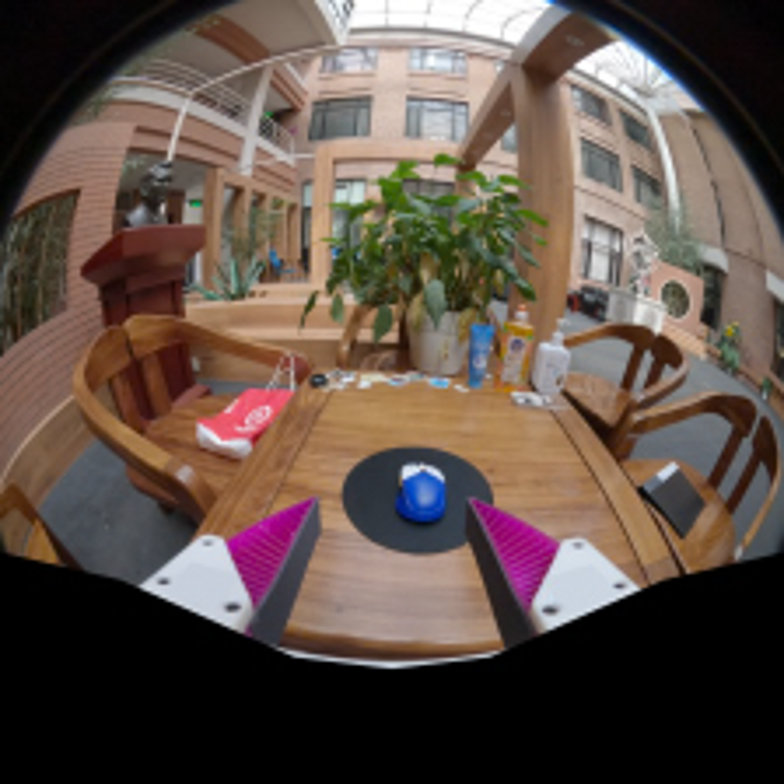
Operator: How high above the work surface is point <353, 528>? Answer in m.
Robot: 0.000 meters
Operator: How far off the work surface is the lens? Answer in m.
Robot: 0.313 meters
